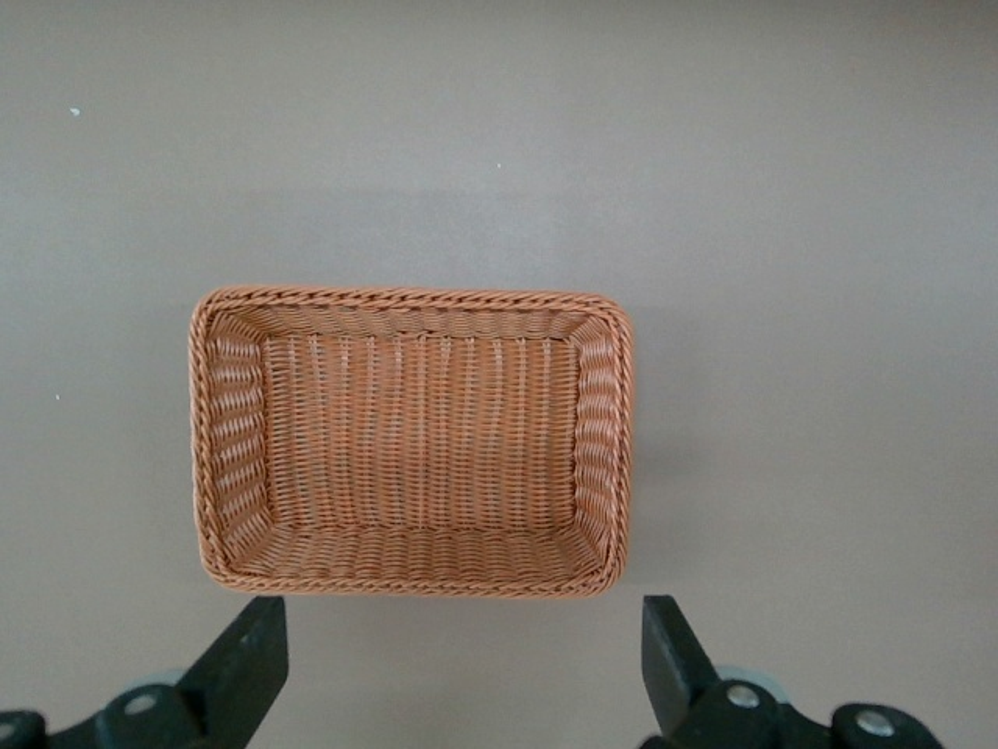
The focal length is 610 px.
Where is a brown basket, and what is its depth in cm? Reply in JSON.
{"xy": [406, 297], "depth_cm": 45.8}
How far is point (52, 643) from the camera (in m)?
0.542
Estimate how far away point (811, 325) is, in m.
0.527
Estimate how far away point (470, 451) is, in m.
0.529
